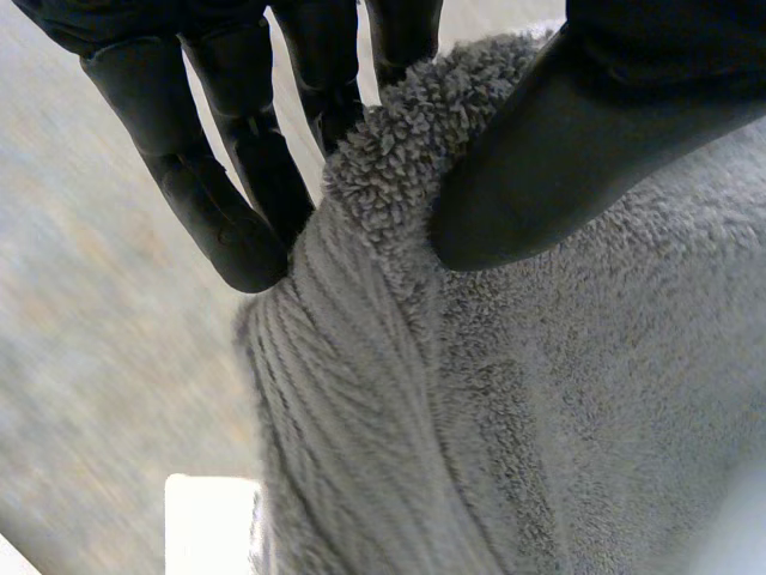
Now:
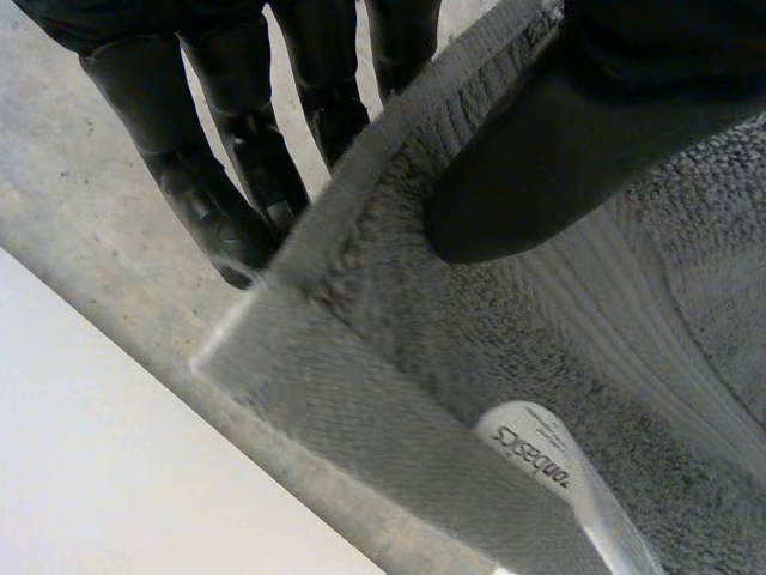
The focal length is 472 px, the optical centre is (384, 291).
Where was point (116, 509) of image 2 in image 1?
out of view
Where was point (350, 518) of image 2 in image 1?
[41, 530]
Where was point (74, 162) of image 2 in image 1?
out of view
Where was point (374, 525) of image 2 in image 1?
[72, 541]
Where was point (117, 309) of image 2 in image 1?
out of view
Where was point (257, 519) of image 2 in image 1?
out of view
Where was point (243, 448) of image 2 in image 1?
out of view
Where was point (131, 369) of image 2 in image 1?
out of view
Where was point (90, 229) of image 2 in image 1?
out of view
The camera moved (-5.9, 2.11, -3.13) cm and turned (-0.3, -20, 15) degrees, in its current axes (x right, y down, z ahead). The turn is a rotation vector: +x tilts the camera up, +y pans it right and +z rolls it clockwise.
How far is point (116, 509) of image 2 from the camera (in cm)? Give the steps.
Same point in image 1: out of view, so can't triangulate
Depth by eye ≈ 62.0 cm
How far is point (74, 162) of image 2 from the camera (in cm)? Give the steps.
Same point in image 1: out of view, so can't triangulate
Depth by eye ≈ 68.6 cm
